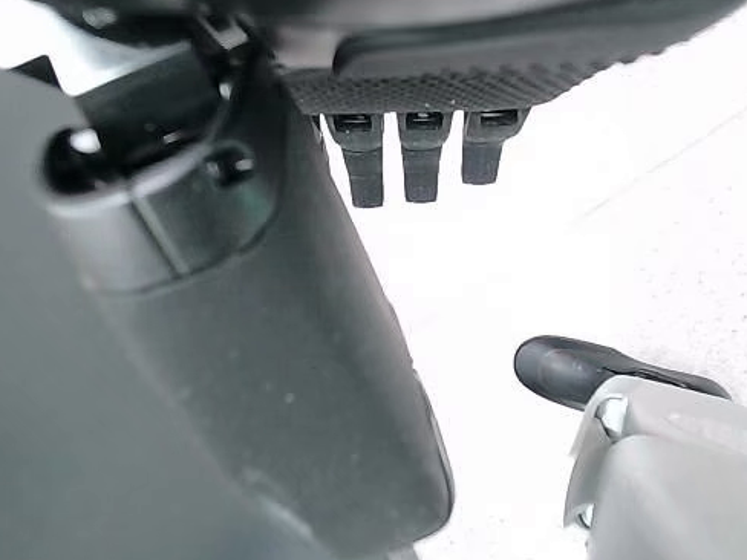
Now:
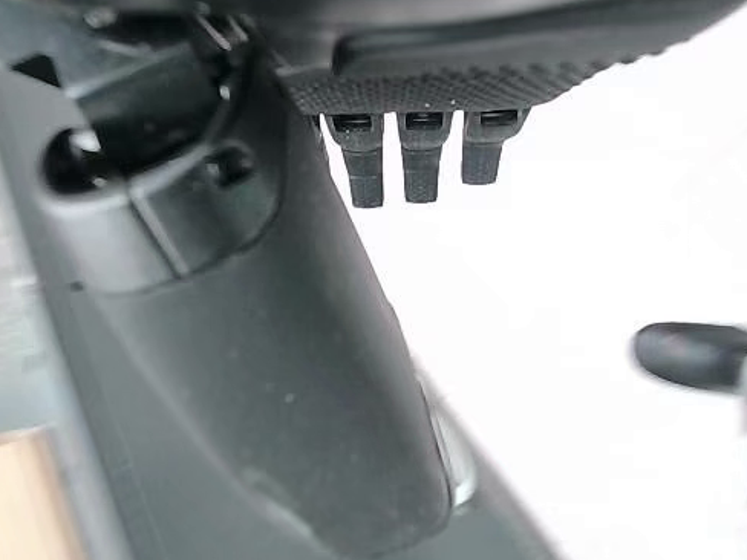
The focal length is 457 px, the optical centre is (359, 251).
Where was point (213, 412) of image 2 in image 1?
on the gripper
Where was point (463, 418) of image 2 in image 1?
hidden
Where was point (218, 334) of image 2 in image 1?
on the gripper
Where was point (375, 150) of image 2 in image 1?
on the gripper
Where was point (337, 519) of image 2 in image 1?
on the gripper
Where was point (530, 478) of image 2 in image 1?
hidden
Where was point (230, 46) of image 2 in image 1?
on the gripper
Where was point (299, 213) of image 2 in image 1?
on the gripper
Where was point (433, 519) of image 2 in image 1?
on the gripper
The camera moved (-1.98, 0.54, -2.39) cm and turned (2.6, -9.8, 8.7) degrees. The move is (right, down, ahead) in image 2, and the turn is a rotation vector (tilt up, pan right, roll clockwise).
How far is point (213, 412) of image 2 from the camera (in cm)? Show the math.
In image 1: it moves with the camera, so can't triangulate
Estimated depth ≈ 6.5 cm
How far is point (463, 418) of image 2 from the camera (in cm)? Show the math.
In image 1: hidden, so can't triangulate
Estimated depth ≈ 60.1 cm
